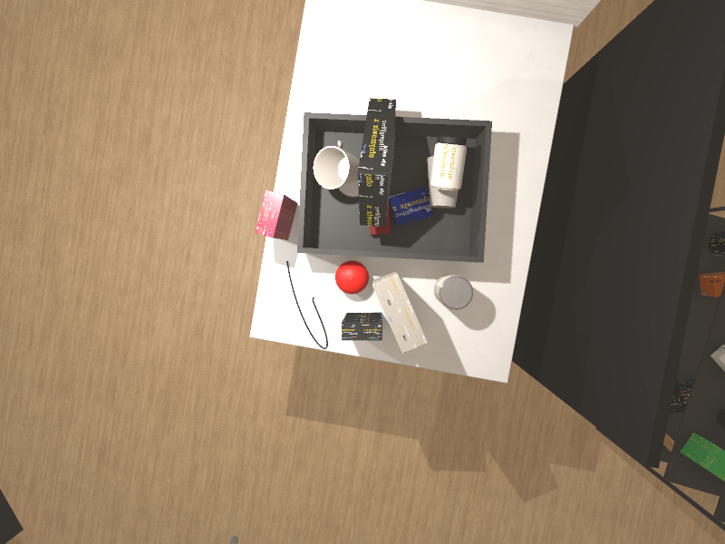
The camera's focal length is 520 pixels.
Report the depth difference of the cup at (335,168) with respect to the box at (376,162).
About 19.6 centimetres
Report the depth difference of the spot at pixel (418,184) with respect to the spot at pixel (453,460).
About -71.9 centimetres
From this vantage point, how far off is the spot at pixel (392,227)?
About 122.0 centimetres
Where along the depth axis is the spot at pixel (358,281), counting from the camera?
About 116.1 centimetres
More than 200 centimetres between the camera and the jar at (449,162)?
No
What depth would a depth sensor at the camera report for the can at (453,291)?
About 111.5 centimetres
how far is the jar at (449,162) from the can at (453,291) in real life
About 27.3 centimetres
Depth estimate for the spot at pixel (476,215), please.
About 115.1 centimetres
